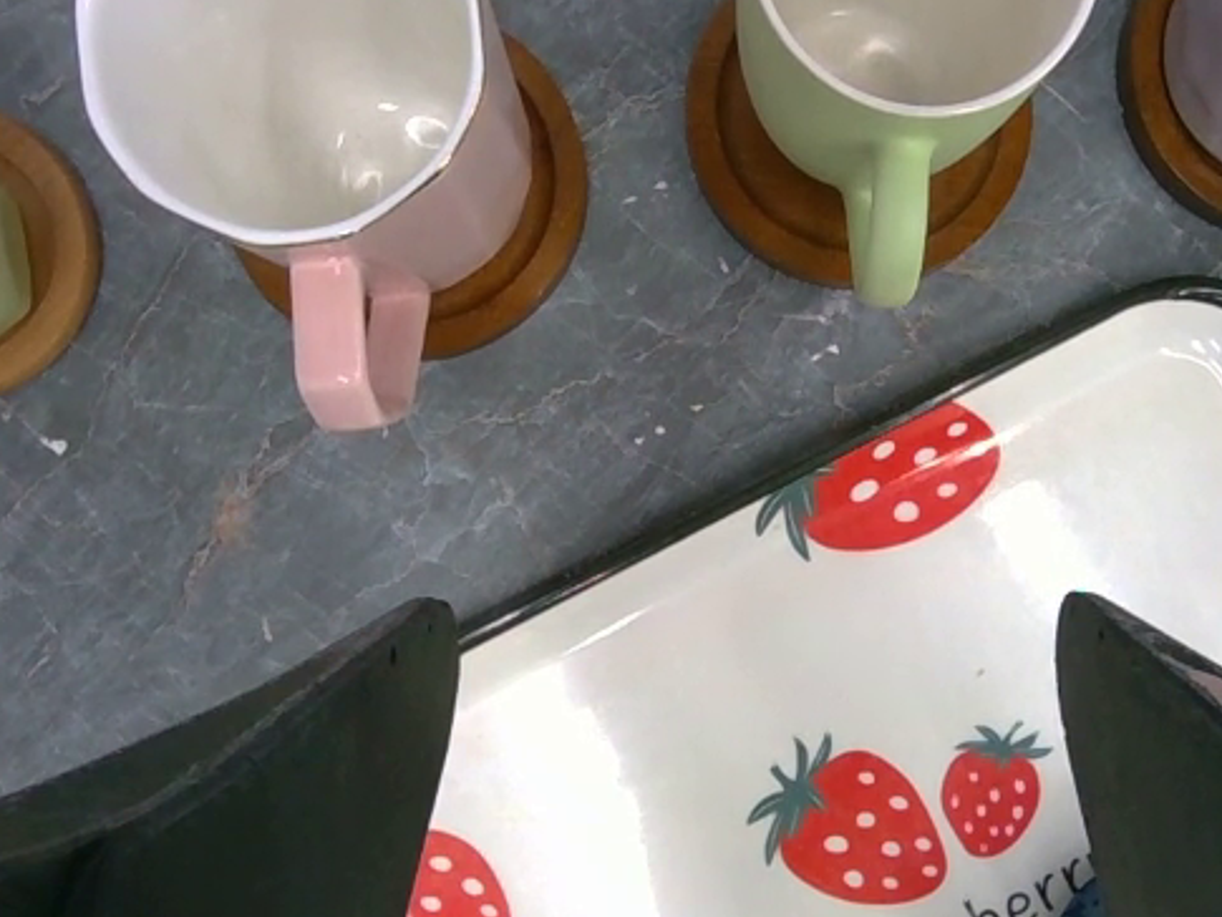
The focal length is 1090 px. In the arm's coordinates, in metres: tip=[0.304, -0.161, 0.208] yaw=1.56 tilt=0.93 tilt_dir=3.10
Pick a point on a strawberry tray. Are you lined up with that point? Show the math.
Strawberry tray: at (759, 852)
Where the gripper would land if lowered vertically: (726, 577)
Offset right in the image ≈ 0.011 m
Offset up in the image ≈ -0.087 m
Image right, in the arm's axes = (cos(yaw), sin(yaw)) = (cos(1.56), sin(1.56)) = (0.011, 1.000)
Image up, in the arm's axes = (-sin(yaw), cos(yaw)) = (-1.000, 0.011)
Move = offset right × image right + offset up × image up = 0.011 × (0.011, 1.000) + (-0.087) × (-1.000, 0.011) = (0.087, 0.010) m
Target = tip + move = (0.304, -0.161) + (0.087, 0.010) = (0.391, -0.151) m
Distance to move = √(0.087² + 0.010²) = 0.088 m
Lined up (within 0.02 m)? 0.088 ≥ 0.02, so no
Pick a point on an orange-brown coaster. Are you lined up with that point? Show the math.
Orange-brown coaster: at (782, 210)
Where the gripper would land if lowered vertically: (726, 577)
Offset right in the image ≈ 0.018 m
Offset up in the image ≈ 0.114 m
Image right, in the arm's axes = (cos(yaw), sin(yaw)) = (cos(1.56), sin(1.56)) = (0.011, 1.000)
Image up, in the arm's axes = (-sin(yaw), cos(yaw)) = (-1.000, 0.011)
Move = offset right × image right + offset up × image up = 0.018 × (0.011, 1.000) + 0.114 × (-1.000, 0.011) = (-0.114, 0.019) m
Target = tip + move = (0.304, -0.161) + (-0.114, 0.019) = (0.190, -0.142) m
Distance to move = √((-0.114)² + 0.019²) = 0.116 m
Lined up (within 0.02 m)? 0.116 ≥ 0.02, so no
